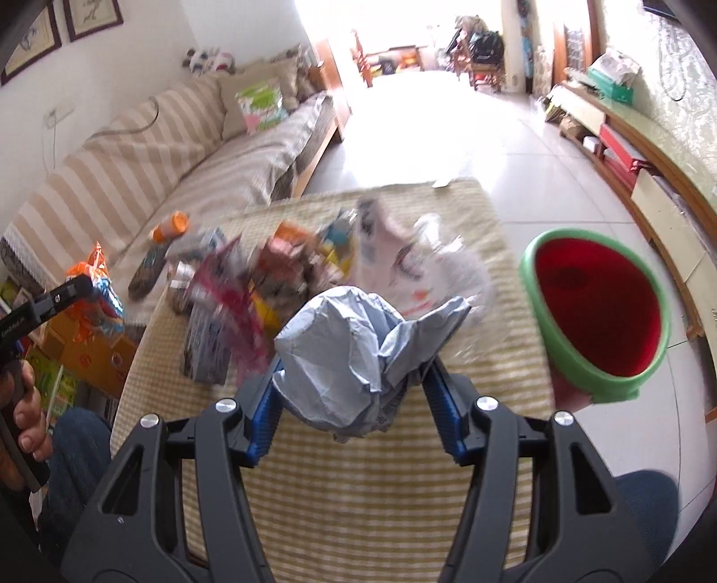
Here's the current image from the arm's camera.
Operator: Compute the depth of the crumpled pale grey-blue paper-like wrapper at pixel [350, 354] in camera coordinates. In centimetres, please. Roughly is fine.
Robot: Approximately 9 centimetres.
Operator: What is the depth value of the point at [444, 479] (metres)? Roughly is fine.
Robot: Approximately 0.16 metres.
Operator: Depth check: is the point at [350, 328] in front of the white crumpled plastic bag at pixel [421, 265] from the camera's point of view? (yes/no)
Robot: Yes.
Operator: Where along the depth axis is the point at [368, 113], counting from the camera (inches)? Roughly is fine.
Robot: Approximately 83 inches.
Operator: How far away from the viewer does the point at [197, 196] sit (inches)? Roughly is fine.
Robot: Approximately 32 inches.
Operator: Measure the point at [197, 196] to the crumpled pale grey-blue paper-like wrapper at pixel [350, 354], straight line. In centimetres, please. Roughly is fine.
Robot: Approximately 97 centimetres.
